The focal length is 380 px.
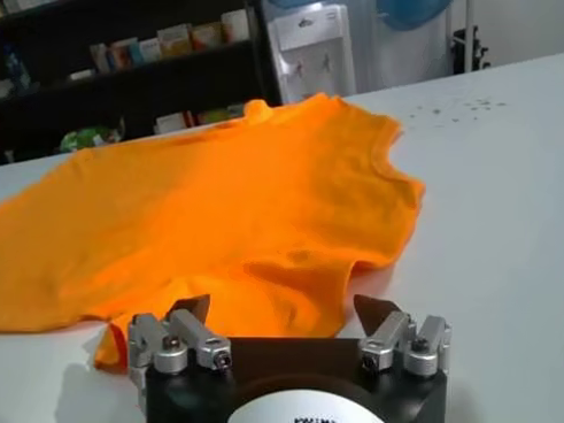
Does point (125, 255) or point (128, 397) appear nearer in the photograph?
point (128, 397)

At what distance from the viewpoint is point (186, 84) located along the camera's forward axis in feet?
6.15

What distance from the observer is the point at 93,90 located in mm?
1917

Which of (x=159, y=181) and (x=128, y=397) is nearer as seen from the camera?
(x=128, y=397)

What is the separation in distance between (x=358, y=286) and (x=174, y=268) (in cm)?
14.8

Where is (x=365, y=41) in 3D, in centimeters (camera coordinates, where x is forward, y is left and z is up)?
(174.5, -38.2, 77.8)

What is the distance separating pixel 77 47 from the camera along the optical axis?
5.965 ft

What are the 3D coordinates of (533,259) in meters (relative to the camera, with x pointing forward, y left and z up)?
(0.233, -0.152, -0.029)

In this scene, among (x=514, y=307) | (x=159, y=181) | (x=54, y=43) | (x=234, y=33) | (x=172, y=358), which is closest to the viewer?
(x=172, y=358)

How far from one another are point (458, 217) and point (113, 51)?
6.368ft

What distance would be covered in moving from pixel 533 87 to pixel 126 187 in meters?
0.53

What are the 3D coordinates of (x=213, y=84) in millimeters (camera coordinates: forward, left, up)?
(1866, 347, 633)

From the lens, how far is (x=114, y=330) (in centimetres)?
23.7

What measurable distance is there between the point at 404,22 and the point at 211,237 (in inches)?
55.24

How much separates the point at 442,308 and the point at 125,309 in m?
0.21

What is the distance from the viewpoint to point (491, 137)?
15.28 inches

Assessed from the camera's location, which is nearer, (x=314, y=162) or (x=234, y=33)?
(x=314, y=162)

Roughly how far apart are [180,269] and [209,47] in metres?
1.49

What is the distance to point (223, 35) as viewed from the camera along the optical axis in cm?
167.3

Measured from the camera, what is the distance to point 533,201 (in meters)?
0.28

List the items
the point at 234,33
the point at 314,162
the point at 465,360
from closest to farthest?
the point at 465,360
the point at 314,162
the point at 234,33

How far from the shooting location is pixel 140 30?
69.24 inches

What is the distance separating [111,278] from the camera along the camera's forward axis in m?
0.30
